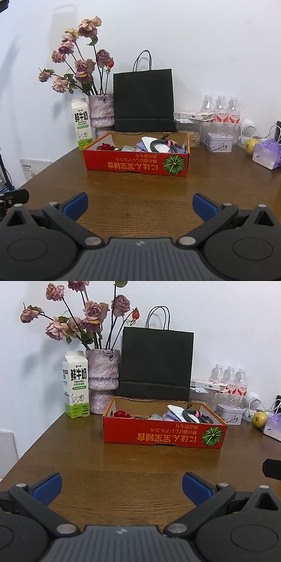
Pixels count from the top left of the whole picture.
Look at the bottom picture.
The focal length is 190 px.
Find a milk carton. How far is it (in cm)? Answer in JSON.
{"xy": [75, 385], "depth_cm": 62.1}
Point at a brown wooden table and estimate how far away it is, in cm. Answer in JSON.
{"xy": [128, 466], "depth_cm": 39.3}
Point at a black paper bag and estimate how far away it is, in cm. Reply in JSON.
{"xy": [156, 365], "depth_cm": 63.5}
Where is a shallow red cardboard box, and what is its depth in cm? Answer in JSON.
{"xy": [164, 434], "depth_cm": 46.8}
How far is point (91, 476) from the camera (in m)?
0.35
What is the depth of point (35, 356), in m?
0.74
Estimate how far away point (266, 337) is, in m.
0.64
